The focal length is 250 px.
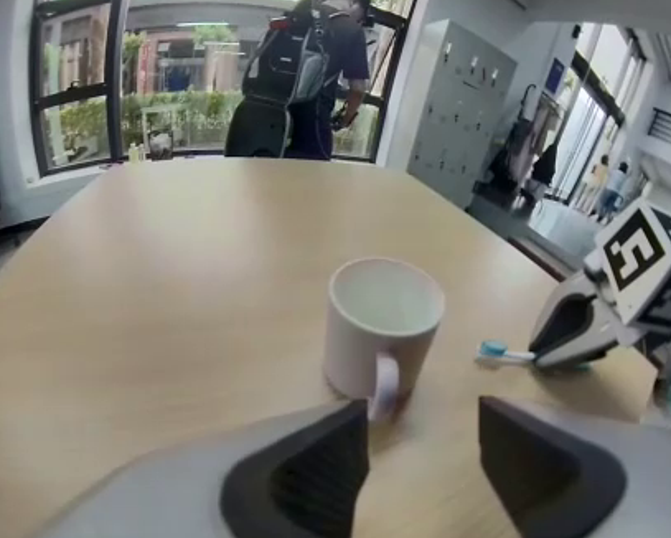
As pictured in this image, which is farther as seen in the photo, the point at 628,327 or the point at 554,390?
the point at 554,390

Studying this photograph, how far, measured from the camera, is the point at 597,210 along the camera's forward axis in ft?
11.261

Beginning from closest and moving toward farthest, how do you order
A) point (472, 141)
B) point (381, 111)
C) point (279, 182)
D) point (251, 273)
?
point (251, 273), point (279, 182), point (472, 141), point (381, 111)

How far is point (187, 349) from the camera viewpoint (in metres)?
0.212

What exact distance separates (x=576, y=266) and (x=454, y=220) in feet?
6.701

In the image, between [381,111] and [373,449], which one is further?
[381,111]

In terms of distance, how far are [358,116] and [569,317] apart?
2673 mm

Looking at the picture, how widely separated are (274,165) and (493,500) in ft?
2.621

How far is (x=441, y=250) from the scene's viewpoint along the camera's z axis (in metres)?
0.399

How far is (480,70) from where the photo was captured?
59.63 inches

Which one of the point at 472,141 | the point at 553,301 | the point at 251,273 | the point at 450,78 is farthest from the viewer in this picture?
the point at 472,141

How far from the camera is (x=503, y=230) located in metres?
2.263

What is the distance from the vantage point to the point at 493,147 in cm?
228.5

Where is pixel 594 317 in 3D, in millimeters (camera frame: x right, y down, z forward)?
(230, 44, 144)

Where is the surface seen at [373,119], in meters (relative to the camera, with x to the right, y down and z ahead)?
(0.322, -1.556, 2.371)

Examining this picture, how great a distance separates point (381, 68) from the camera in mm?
2038

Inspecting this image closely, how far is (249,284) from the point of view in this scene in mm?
291

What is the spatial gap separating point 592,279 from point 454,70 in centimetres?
218.6

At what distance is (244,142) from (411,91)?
1.606 m

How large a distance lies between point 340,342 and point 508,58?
2.721 metres

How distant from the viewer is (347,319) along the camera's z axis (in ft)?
0.472

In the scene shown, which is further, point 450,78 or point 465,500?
point 450,78

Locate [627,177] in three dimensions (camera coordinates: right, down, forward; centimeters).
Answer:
(592.1, -213.6, 276.3)
